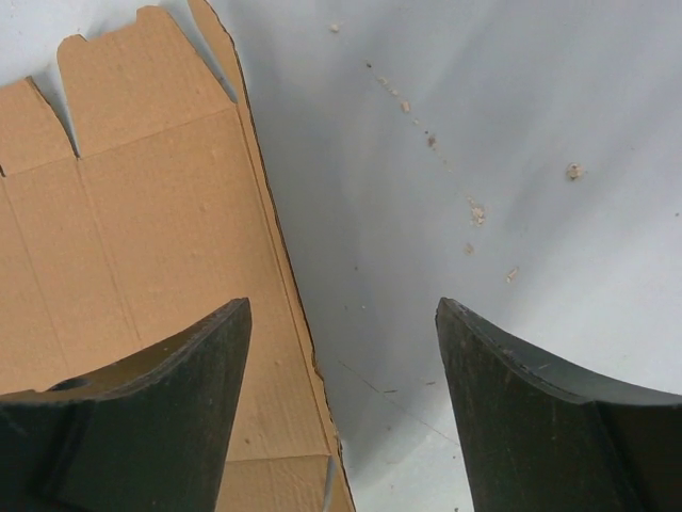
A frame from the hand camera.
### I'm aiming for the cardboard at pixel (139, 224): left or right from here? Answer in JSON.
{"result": "left"}

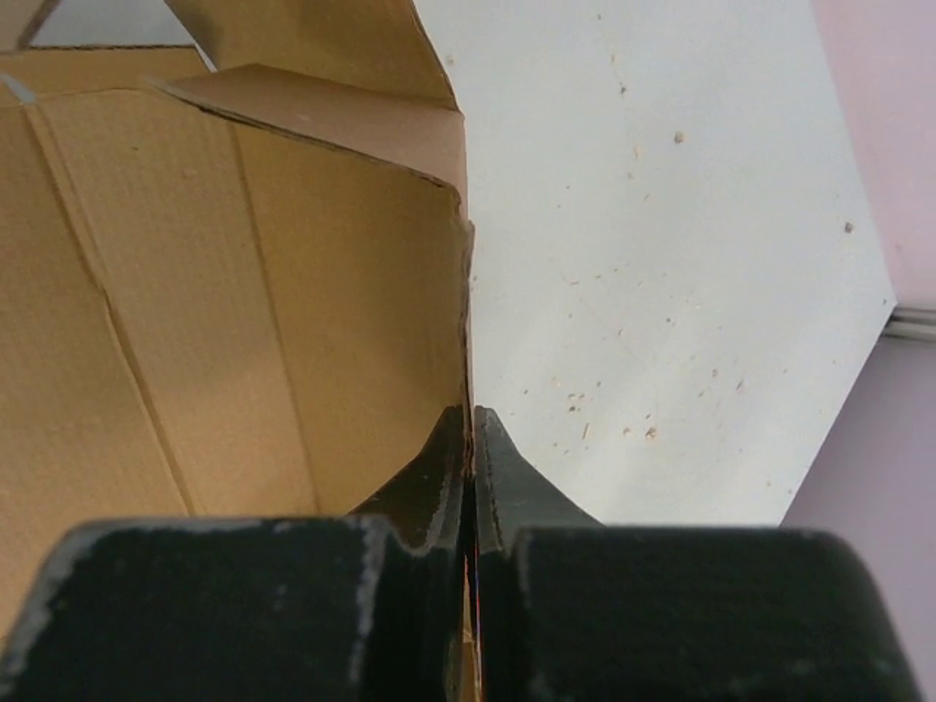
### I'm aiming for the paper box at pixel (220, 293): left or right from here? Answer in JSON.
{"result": "left"}

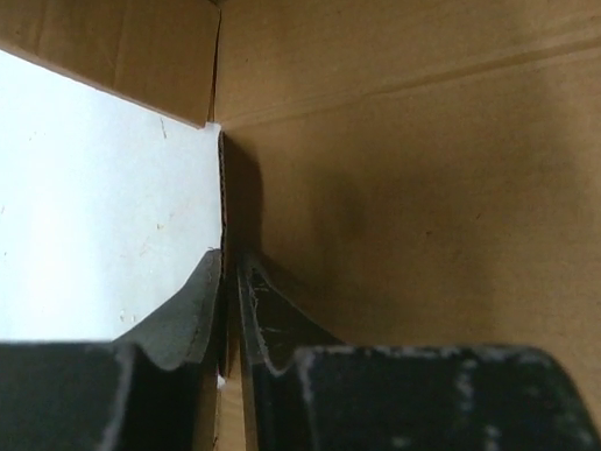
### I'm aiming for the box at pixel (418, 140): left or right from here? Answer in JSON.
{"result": "right"}

